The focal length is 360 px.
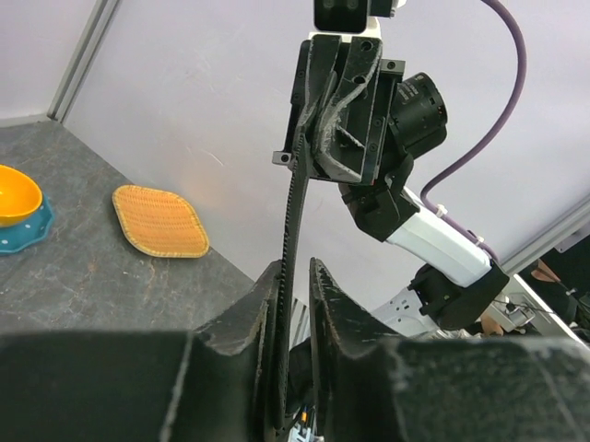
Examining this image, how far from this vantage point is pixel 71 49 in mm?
772

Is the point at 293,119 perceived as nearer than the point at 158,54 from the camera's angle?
Yes

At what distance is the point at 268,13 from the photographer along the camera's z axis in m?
0.714

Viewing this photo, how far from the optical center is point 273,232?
89.6cm

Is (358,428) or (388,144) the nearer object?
(358,428)

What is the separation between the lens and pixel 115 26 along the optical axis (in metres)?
0.769

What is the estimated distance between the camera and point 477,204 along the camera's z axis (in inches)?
30.43

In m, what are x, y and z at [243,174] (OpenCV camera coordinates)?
(-0.133, -0.113, 0.851)

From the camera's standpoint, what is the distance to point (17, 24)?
62.7 cm

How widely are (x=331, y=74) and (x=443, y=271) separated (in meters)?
0.331

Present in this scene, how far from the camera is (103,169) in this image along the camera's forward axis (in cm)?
81.6

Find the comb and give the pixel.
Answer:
(293,212)

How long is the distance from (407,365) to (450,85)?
2.525 ft

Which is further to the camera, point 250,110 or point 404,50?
point 250,110

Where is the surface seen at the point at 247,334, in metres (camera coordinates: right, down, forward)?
(-0.011, 0.023, 0.075)

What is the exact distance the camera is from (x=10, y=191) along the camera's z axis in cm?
55.6

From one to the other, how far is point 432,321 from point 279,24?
2.038 ft

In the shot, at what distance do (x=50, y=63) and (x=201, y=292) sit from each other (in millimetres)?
575
